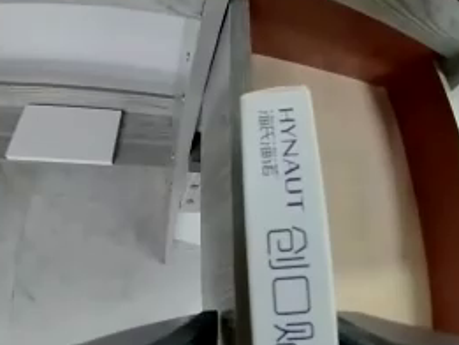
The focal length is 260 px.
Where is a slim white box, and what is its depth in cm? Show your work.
Location: (285, 205)
Opposite edges: (249, 312), (332, 306)
Apparent size = √((332 − 249)² + (312 − 306)²) = 83 px
Physical size ≈ 2.2 cm
Distance from the camera = focal length × physical size ÷ apparent size = 260 × 2.2 ÷ 83 = 6.9 cm
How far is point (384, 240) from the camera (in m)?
0.202
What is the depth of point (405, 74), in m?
0.231
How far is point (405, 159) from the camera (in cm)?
23.6
